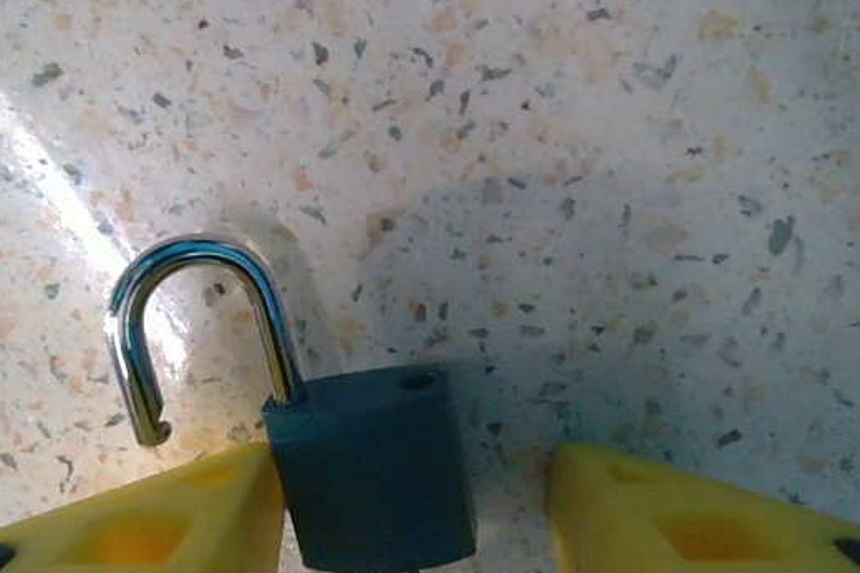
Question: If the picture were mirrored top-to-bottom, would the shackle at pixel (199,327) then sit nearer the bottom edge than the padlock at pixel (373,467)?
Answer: Yes.

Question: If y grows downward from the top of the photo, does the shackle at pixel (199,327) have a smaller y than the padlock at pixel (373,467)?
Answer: Yes.

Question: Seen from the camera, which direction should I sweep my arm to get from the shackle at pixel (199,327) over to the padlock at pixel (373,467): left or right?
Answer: Right.

